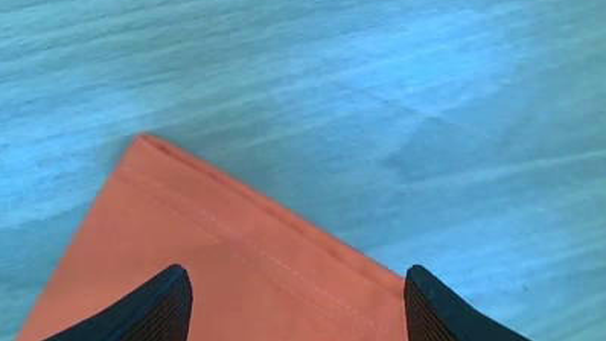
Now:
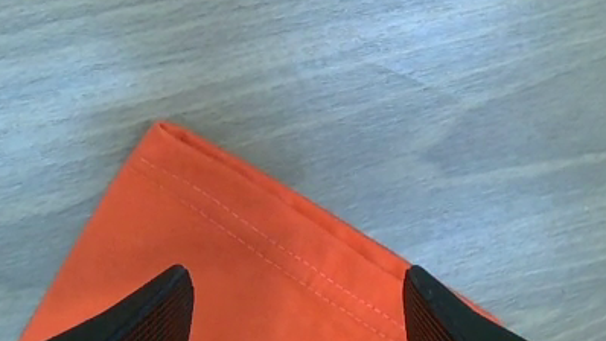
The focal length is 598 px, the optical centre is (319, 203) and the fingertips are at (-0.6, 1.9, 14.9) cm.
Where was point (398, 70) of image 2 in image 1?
[357, 86]
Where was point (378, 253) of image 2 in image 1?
[347, 253]
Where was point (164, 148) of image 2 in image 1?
[147, 158]
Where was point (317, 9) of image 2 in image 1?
[282, 33]
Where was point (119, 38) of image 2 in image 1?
[106, 62]
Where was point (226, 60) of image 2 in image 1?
[201, 79]
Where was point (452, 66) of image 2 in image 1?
[407, 81]
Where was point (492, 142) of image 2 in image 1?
[448, 149]
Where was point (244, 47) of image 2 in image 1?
[217, 68]
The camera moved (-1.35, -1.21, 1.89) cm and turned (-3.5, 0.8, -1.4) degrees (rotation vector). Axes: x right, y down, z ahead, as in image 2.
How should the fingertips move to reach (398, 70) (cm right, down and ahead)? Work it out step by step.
Match in image 1: (357, 86)
Lens distortion: small
Corrected for the turn = (357, 86) rotated by (3.5, -0.8, 1.4) degrees = (352, 49)
Disparity in x = 352 - 398 = -46 px
Pixels from centre = 352 - 319 = 33 px
Depth = (focal length * move right - pixels from centre * move ahead) / disparity = (598 * (-1.35) - 33 * 1.89) / (-46) = (-807.3 - 62.37) / (-46) = -869.67 / (-46) = 18.9 cm
Right of the camera = (x - centre x) * depth / focal length = (398 - 319) * 18.9 / 598 = 2.5 cm
Down from the camera = (y - centre y) * depth / focal length = (70 - 203) * 18.9 / 598 = -4.2 cm
From the fingertips = (right, down, depth) - fingertips = (2.5, -4.2, 18.9) - (-0.6, 1.9, 14.9) = (3.1, -6.1, 4.0) cm
Would the fingertips close on that exact spot? no
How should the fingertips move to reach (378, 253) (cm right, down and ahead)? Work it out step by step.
Match in image 1: (347, 253)
Lens distortion: small
Corrected for the turn = (347, 253) rotated by (3.5, -0.8, 1.4) degrees = (338, 217)
Disparity in x = 338 - 378 = -40 px
Pixels from centre = 338 - 319 = 19 px
Depth = (focal length * move right - pixels from centre * move ahead) / disparity = (598 * (-1.35) - 19 * 1.89) / (-40) = (-807.3 - 35.91) / (-40) = -843.21 / (-40) = 21.1 cm
Right of the camera = (x - centre x) * depth / focal length = (378 - 319) * 21.1 / 598 = 2.1 cm
Down from the camera = (y - centre y) * depth / focal length = (253 - 203) * 21.1 / 598 = 1.8 cm
From the fingertips = (right, down, depth) - fingertips = (2.1, 1.8, 21.1) - (-0.6, 1.9, 14.9) = (2.7, -0.1, 6.2) cm
Would the fingertips close on that exact spot? no
